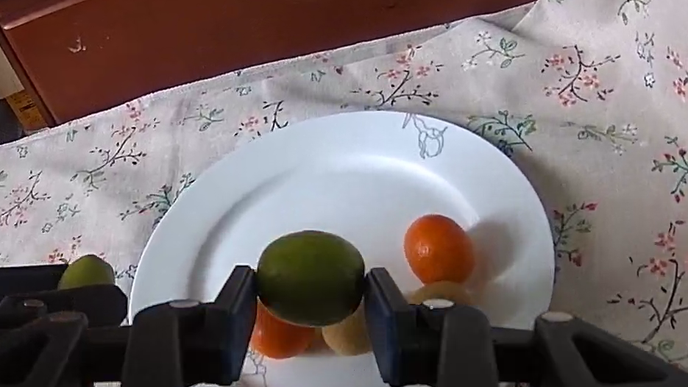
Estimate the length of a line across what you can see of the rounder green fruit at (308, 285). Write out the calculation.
True span ≈ 2.5 cm
Edges: (306, 325), (313, 230)
Span in the image = √((313 − 306)² + (325 − 230)²) = 95 px
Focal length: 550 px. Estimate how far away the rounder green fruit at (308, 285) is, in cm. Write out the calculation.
Depth = focal length × true span / span in the image = 550 × 2.5 / 95 = 14.5 cm
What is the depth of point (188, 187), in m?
0.31
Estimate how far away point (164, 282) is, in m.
0.27
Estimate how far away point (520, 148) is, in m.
0.28
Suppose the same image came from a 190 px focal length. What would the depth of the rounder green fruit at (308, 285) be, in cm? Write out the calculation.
Depth = focal length × true span / span in the image = 190 × 2.5 / 95 = 5.0 cm
